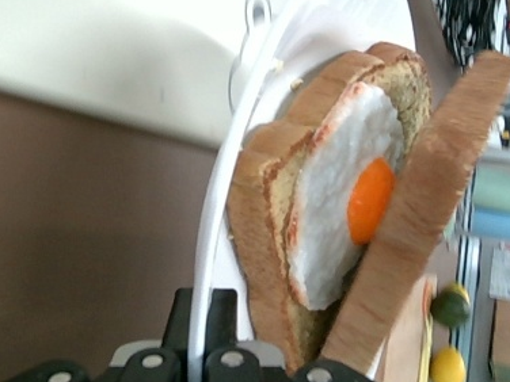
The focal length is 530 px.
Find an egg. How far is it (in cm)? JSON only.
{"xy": [343, 188], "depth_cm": 18.7}
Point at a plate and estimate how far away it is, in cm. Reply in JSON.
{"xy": [349, 6], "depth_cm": 20.4}
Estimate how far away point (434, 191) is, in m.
0.147
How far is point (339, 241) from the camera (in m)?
0.190
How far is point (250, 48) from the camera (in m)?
0.331
